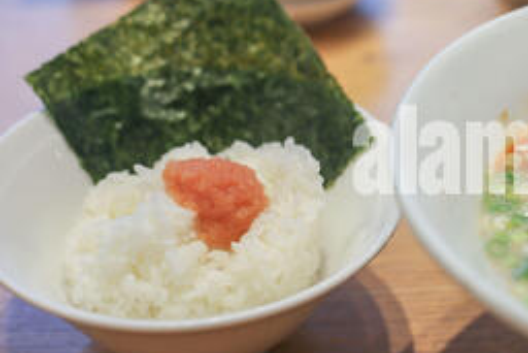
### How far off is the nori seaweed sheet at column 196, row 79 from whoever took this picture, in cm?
52.3 cm

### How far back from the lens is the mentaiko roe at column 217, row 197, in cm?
46.4 cm

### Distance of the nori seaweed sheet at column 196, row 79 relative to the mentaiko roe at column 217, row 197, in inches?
2.9 in

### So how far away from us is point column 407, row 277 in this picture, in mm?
504 mm

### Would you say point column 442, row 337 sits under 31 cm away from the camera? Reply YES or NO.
NO

